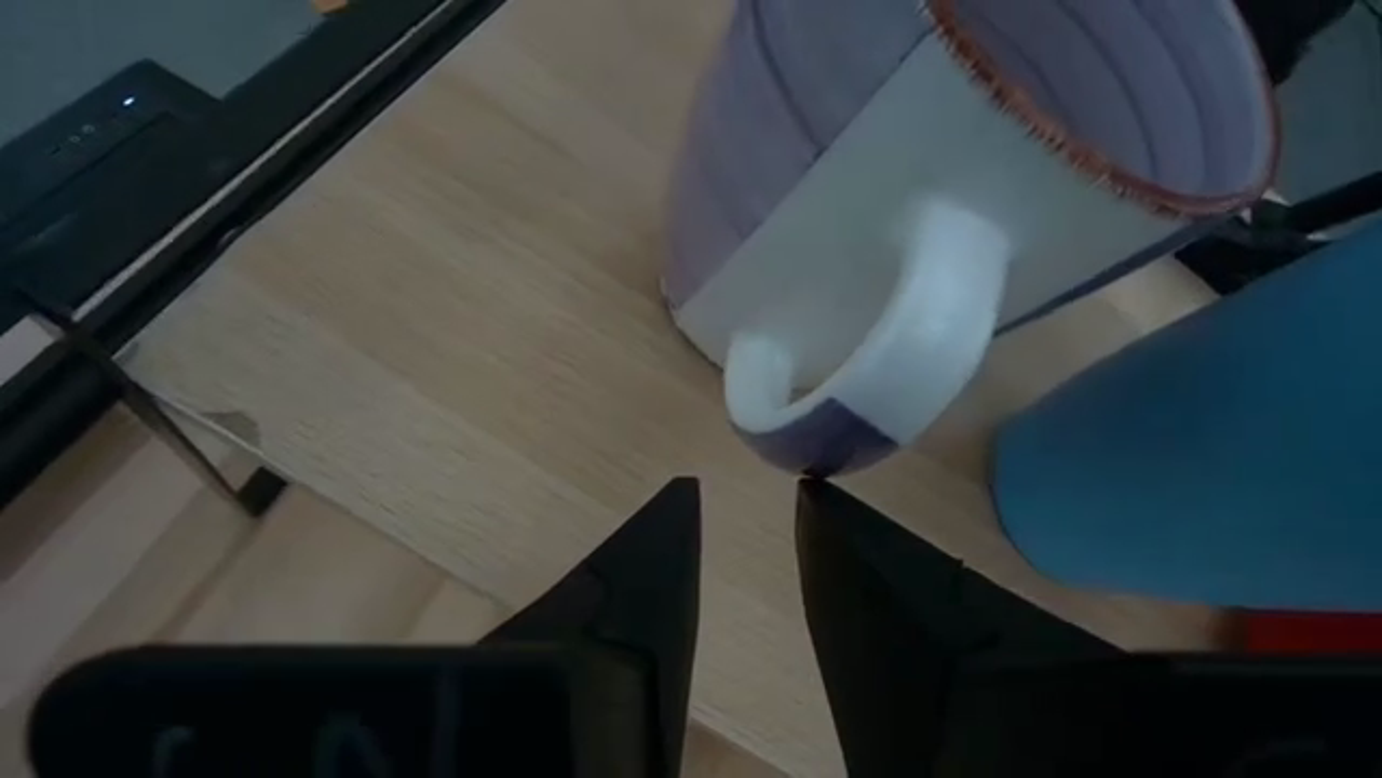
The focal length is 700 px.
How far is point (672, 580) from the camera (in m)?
0.07
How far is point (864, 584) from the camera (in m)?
0.08
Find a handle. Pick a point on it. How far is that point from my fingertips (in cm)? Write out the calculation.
Where the fingertips would meet: pixel (760, 518), depth: about 11.0 cm
Handle: pixel (828, 433), depth: about 9.4 cm
Forward = object depth - fingertip depth = 9.4 - 11.0 = -1.6 cm
Right of the fingertips: about 0.8 cm
Down from the fingertips: about -1.4 cm
Total distance = sqrt(forward^2 + right^2 + down^2) = sqrt((-1.6)^2 + 0.8^2 + (-1.4)^2) = 2.3 cm
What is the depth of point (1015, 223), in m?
0.09
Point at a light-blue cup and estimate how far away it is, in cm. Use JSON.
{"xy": [1188, 472], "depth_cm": 14.6}
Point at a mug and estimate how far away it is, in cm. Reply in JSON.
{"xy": [957, 152], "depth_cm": 8.4}
